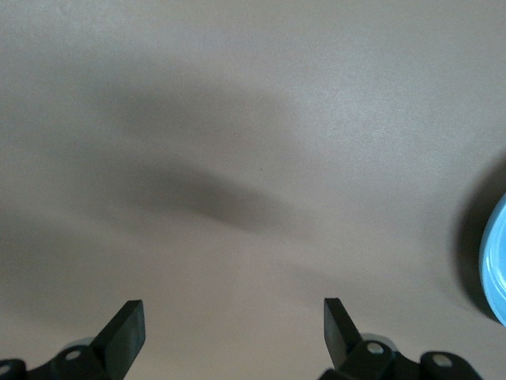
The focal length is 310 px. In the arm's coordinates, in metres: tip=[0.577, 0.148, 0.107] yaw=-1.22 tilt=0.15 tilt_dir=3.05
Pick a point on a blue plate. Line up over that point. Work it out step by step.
Blue plate: pixel (492, 251)
Where the gripper would land: (249, 226)
Error right in the image ≈ 0.209 m
Error up in the image ≈ -0.018 m
Image right, in the arm's axes = (cos(yaw), sin(yaw)) = (cos(-1.22), sin(-1.22)) = (0.344, -0.939)
Image up, in the arm's axes = (-sin(yaw), cos(yaw)) = (0.939, 0.344)
Move = error right × image right + error up × image up = 0.209 × (0.344, -0.939) + (-0.018) × (0.939, 0.344) = (0.055, -0.202) m
New position = tip + move = (0.577, 0.148) + (0.055, -0.202) = (0.632, -0.054) m
Distance to move = √(0.055² + (-0.202)²) = 0.209 m
Lined up already (within 0.02 m)? 0.209 ≥ 0.02, so no
